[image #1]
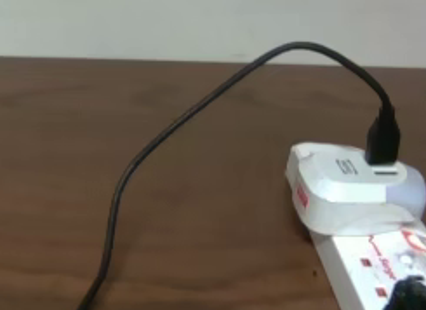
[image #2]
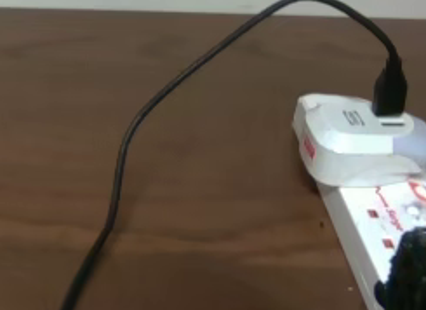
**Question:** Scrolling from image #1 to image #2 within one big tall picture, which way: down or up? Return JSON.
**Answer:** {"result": "down"}

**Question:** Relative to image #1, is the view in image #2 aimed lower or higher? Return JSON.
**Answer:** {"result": "lower"}

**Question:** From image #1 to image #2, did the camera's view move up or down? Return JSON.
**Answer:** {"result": "down"}

